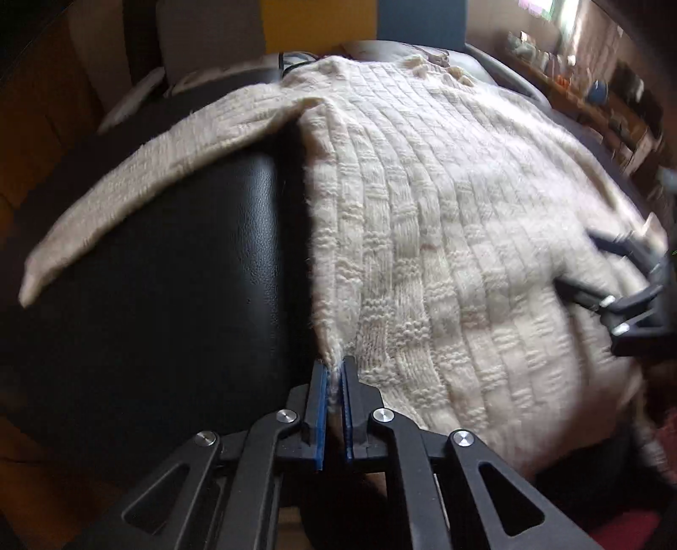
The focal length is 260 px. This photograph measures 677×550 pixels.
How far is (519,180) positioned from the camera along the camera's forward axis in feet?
0.653

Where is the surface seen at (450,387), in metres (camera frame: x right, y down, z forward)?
(0.070, 0.055, 0.136)

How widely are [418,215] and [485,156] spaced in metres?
0.141

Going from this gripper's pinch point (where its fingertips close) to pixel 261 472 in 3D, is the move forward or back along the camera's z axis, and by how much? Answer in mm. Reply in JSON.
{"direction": "back", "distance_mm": 76}

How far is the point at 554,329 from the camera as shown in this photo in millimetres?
140

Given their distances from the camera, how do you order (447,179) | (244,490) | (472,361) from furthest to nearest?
(447,179), (472,361), (244,490)

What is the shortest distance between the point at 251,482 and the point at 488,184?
0.847ft

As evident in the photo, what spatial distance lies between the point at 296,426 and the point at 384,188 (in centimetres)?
15.6

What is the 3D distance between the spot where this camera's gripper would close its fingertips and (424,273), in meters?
0.078

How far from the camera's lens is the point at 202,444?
0.065m

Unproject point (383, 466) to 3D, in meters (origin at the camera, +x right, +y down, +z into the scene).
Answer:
(0.016, 0.055, 0.069)

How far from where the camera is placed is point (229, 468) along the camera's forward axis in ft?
0.212

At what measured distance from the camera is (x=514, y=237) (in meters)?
0.167

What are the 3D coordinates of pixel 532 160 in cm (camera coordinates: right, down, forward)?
(24.1, -16.2, 21.3)

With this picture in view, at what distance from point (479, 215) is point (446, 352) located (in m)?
0.113

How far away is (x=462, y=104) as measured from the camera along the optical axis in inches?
9.95

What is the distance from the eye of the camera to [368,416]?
0.083m

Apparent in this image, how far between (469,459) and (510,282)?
0.463ft

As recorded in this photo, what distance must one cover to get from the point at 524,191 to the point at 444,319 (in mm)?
180

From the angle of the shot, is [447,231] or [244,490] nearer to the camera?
[244,490]

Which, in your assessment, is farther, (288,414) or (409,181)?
(409,181)

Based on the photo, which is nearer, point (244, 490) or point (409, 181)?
point (244, 490)

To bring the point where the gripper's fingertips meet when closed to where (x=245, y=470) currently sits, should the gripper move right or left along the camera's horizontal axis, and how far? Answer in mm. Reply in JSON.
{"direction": "left", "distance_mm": 23}

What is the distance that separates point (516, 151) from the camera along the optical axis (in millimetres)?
217

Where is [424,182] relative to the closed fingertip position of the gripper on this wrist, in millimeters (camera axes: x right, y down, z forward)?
(69, -119, 45)

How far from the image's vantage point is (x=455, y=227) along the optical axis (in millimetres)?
167

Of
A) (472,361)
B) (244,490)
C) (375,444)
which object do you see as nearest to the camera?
(244,490)
